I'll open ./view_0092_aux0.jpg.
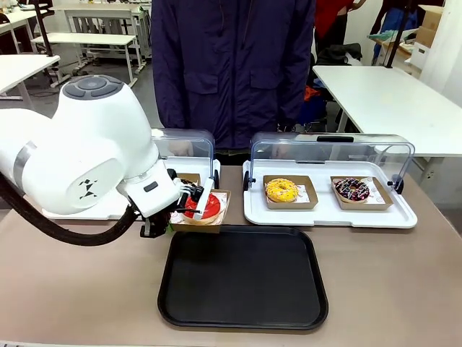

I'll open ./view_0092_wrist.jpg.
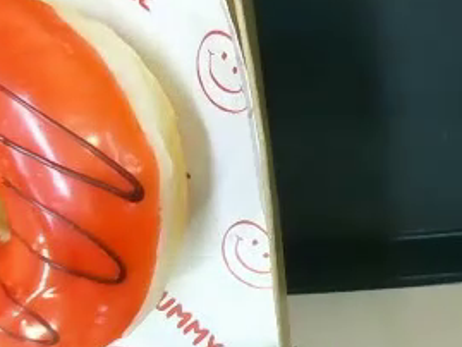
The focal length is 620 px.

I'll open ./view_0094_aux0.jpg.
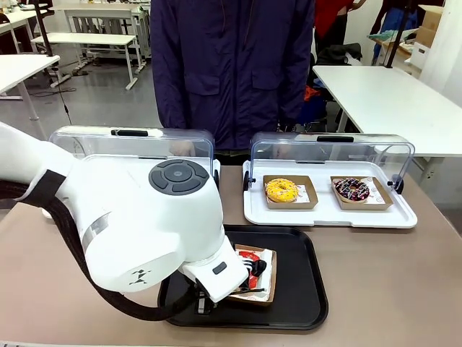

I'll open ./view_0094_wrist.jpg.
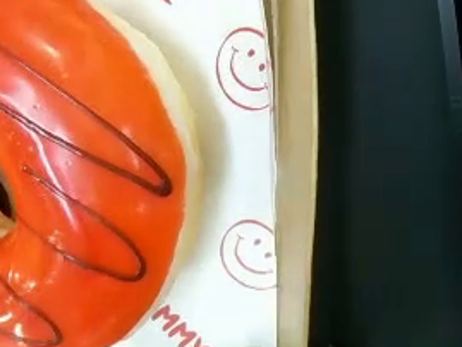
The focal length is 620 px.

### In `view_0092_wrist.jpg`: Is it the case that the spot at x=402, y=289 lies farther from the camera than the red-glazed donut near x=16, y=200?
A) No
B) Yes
B

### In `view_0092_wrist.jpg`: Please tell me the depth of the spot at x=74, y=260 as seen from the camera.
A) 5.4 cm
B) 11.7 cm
B

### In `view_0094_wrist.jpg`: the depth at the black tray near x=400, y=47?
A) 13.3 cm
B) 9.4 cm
A

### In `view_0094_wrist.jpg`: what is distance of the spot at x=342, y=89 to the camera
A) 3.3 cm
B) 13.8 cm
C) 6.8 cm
B

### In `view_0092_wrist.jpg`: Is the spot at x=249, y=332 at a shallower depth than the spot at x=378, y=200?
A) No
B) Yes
B

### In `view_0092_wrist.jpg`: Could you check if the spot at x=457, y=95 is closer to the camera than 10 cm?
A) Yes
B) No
B

